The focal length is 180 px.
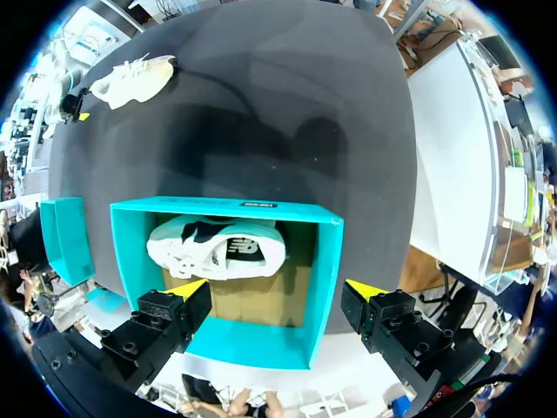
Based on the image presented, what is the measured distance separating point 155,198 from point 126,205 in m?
0.092

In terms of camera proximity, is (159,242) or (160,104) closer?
(159,242)

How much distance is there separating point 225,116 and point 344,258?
0.385 meters

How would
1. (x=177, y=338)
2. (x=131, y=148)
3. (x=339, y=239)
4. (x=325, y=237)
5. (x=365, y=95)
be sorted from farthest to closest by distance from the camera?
(x=131, y=148) → (x=365, y=95) → (x=325, y=237) → (x=339, y=239) → (x=177, y=338)

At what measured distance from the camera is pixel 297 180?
0.345 meters

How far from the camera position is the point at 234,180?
1.143 ft

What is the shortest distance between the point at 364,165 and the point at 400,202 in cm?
12.3

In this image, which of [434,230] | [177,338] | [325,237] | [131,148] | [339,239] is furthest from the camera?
[434,230]

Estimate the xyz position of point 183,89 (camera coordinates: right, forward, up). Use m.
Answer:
(-0.222, 0.320, 0.292)

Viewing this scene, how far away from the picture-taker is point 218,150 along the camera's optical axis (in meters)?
0.341

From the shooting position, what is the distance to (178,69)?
12.20 inches

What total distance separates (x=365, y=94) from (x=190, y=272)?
497 mm

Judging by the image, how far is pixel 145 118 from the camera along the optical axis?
33.2 centimetres

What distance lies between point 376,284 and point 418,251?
1099mm

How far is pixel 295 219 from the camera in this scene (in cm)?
21.2

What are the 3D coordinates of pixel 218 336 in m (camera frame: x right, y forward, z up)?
(-0.133, 0.329, -0.276)

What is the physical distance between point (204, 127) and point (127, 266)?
322 millimetres

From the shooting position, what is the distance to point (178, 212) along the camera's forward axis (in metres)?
0.215

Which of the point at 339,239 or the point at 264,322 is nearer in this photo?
the point at 339,239

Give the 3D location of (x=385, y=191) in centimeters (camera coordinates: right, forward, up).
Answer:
(23.0, 34.1, 4.7)

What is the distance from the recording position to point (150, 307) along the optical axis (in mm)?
62

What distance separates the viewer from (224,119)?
1.085 feet
